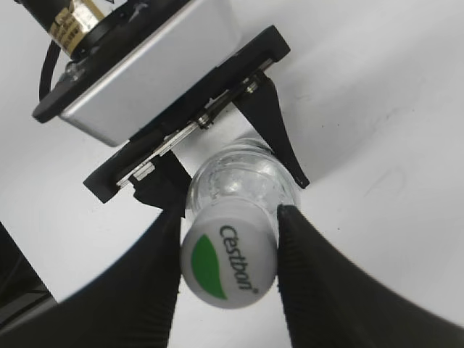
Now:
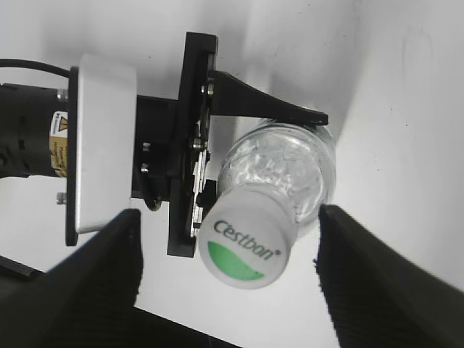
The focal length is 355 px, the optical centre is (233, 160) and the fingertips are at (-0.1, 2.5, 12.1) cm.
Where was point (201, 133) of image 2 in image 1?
[209, 112]
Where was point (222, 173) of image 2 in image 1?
[207, 168]
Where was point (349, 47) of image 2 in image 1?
[348, 138]
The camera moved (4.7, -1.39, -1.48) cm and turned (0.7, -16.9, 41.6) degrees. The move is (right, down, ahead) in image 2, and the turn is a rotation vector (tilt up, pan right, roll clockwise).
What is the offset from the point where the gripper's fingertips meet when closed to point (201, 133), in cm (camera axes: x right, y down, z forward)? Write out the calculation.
In image 1: (209, 112)
Lens distortion: small
Corrected for the turn = (209, 112) rotated by (-0.7, 16.9, -41.6) degrees = (281, 107)
Parallax in x = 281 − 201 = 80 px
Pixels from centre = 281 − 233 = 48 px
Depth = (focal length × move right − pixels from centre × move ahead) / parallax = (355 × 4.7 − 48 × (-1.48)) / 80 = (1668.5 − (-71.04)) / 80 = 1739.54 / 80 = 21.7 cm
Right of the camera = (x − centre x) × depth / focal length = (201 − 233) × 21.7 / 355 = -2.0 cm
Down from the camera = (y − centre y) × depth / focal length = (133 − 160) × 21.7 / 355 = -1.7 cm
Offset = (right, down, depth) − fingertips = (-2.0, -1.7, 21.7) − (-0.1, 2.5, 12.1) = (-1.9, -4.2, 9.6) cm
If I closed now, would that point be between the fingertips? no
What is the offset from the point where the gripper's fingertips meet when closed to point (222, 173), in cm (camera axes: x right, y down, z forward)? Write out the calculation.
In image 1: (207, 168)
Lens distortion: small
Corrected for the turn = (207, 168) rotated by (-0.7, 16.9, -41.6) degrees = (318, 151)
Parallax in x = 318 − 222 = 96 px
Pixels from centre = 318 − 233 = 85 px
Depth = (focal length × move right − pixels from centre × move ahead) / parallax = (355 × 4.7 − 85 × (-1.48)) / 96 = (1668.5 − (-125.8)) / 96 = 1794.3 / 96 = 18.7 cm
Right of the camera = (x − centre x) × depth / focal length = (222 − 233) × 18.7 / 355 = -0.6 cm
Down from the camera = (y − centre y) × depth / focal length = (173 − 160) × 18.7 / 355 = 0.7 cm
Offset = (right, down, depth) − fingertips = (-0.6, 0.7, 18.7) − (-0.1, 2.5, 12.1) = (-0.5, -1.8, 6.6) cm
If I closed now, would that point be between the fingertips? no
